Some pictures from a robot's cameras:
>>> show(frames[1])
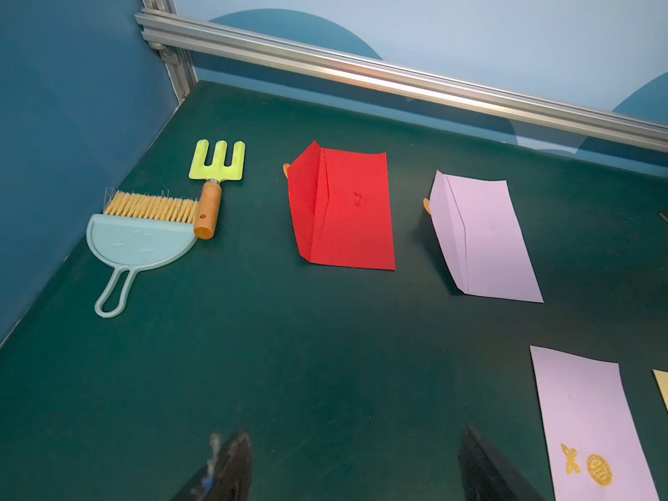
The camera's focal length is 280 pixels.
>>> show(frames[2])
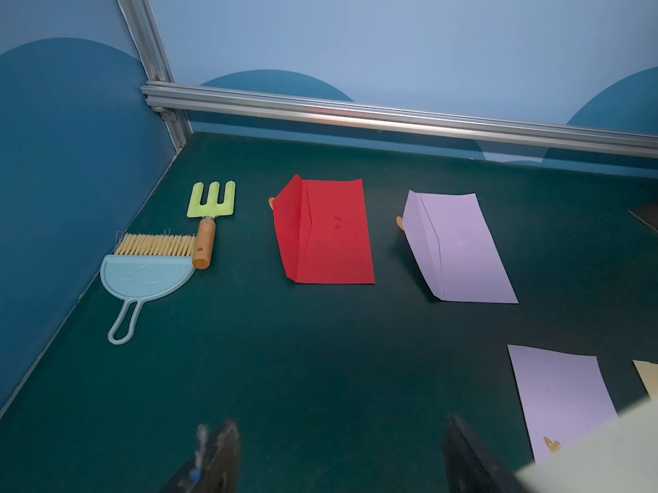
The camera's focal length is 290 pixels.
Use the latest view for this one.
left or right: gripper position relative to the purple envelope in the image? Left.
